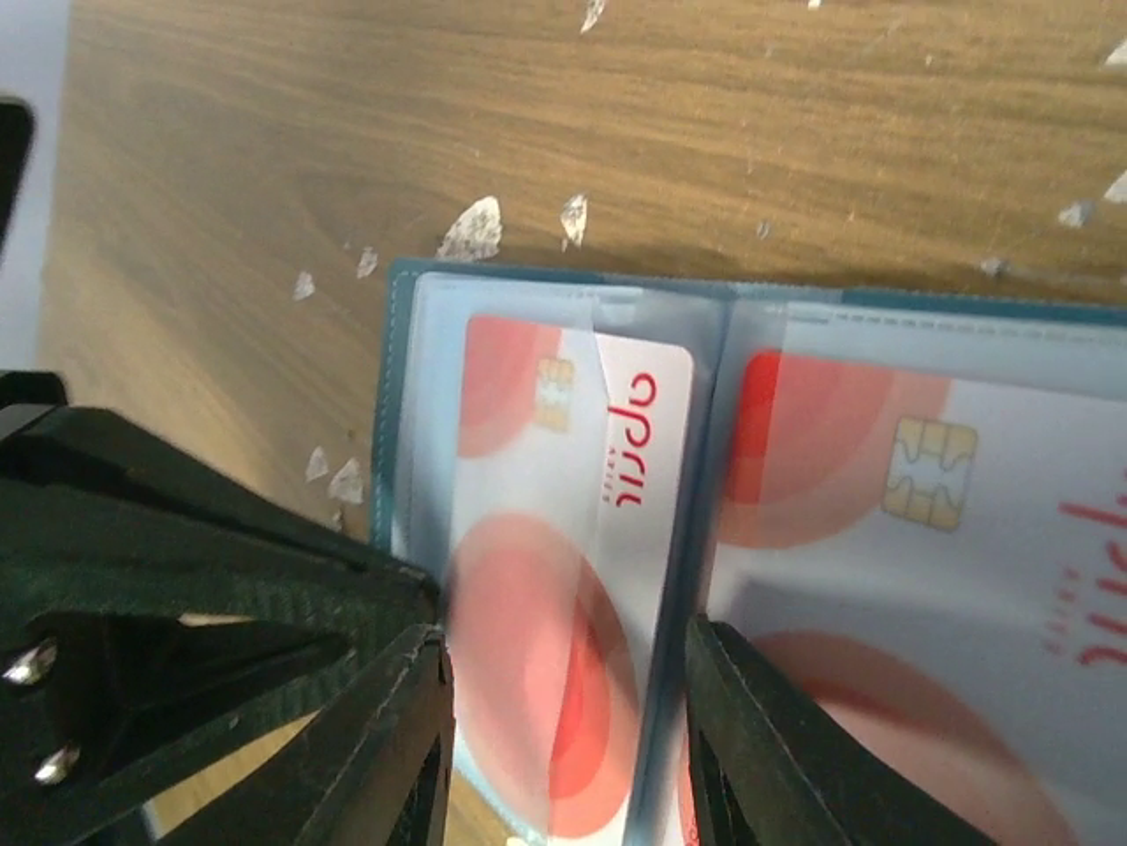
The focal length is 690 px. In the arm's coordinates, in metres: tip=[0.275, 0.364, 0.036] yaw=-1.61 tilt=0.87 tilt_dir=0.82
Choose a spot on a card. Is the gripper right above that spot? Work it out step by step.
Card: pixel (921, 529)
Where the gripper would land: (611, 649)
Gap right in the picture ≈ 0.043 m
Gap up in the picture ≈ 0.021 m
Picture right, in the arm's axes = (cos(yaw), sin(yaw)) = (cos(-1.61), sin(-1.61)) = (-0.039, -0.999)
Picture up, in the arm's axes = (-sin(yaw), cos(yaw)) = (0.999, -0.039)
Move = gap right · picture right + gap up · picture up = 0.043 · (-0.039, -0.999) + 0.021 · (0.999, -0.039) = (0.019, -0.044) m
Goal = tip + move = (0.275, 0.364) + (0.019, -0.044) = (0.294, 0.320) m
Length of the move = √(0.019² + (-0.044)²) = 0.048 m
Lined up (within 0.02 m)? 0.048 ≥ 0.02, so no
